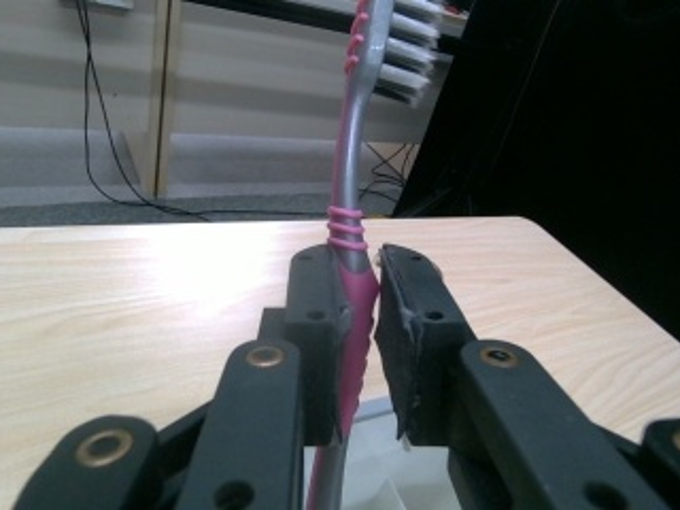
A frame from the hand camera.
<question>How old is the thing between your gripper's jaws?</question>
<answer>I can't tell its age from the photo.</answer>
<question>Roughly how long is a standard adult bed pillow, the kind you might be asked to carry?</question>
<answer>A standard bed pillow is roughly 65 to 75 centimetres long.</answer>
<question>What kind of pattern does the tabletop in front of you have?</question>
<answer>Light wood grain</answer>
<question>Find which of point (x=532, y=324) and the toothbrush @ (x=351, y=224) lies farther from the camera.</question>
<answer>Point (x=532, y=324).</answer>
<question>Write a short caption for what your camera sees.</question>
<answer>A robot gripper holds a pink and grey toothbrush upright near a wooden table.</answer>
